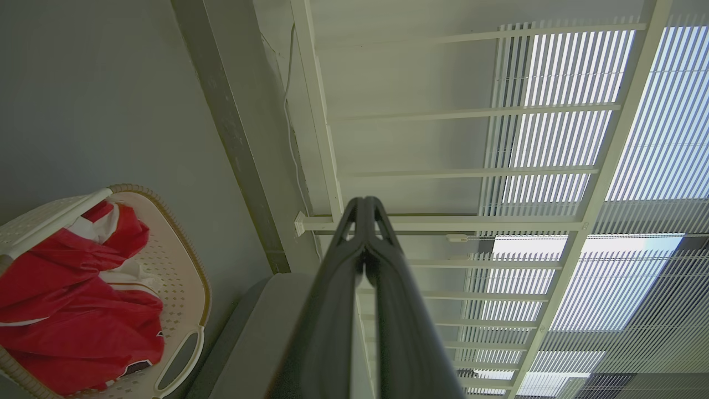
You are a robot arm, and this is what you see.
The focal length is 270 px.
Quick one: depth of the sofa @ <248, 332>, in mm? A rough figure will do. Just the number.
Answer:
606
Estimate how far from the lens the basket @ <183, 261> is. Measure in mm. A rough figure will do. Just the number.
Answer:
437
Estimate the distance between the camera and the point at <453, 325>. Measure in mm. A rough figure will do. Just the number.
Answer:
1299
